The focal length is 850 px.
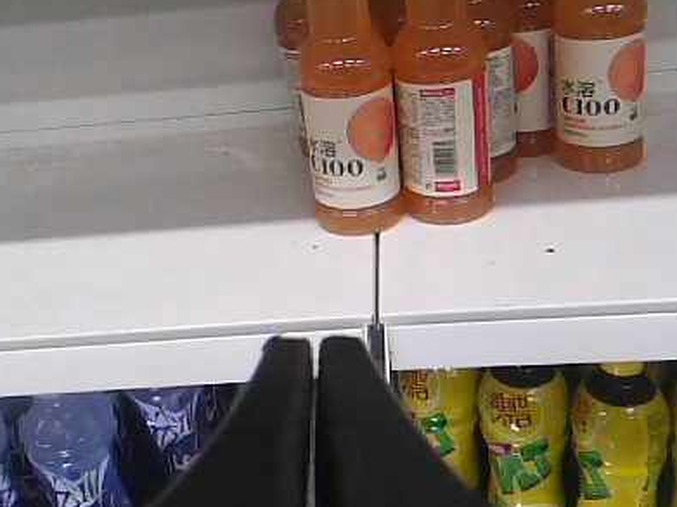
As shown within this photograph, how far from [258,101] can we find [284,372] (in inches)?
28.39

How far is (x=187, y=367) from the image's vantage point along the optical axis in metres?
0.53

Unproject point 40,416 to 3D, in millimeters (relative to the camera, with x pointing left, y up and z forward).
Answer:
(227, -124, 660)

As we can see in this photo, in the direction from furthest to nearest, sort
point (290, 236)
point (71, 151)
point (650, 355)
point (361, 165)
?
point (71, 151), point (290, 236), point (361, 165), point (650, 355)

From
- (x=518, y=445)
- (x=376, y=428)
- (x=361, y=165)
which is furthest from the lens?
(x=518, y=445)

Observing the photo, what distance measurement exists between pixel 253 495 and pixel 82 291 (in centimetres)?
52.6

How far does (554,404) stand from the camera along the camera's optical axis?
64.3 cm

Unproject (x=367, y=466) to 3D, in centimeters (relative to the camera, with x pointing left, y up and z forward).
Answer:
(-0.3, -2.1, 8.5)

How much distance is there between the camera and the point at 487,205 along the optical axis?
0.61 meters

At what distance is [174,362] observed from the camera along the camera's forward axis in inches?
20.62

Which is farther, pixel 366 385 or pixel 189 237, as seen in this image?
pixel 189 237

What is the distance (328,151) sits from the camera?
57.5cm

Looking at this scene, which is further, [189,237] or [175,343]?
[189,237]

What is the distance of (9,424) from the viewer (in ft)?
2.28

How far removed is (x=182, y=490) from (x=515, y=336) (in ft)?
1.43

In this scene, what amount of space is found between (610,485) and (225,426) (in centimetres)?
59.9

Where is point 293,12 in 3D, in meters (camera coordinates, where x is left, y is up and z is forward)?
(0.034, 0.183, 0.638)

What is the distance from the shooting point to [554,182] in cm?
64.0

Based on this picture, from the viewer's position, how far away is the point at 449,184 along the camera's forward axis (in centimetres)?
58.5

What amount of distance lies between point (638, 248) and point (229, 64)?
1.363ft

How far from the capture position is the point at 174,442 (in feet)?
2.45

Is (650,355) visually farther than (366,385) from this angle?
Yes

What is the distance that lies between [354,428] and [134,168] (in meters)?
0.69
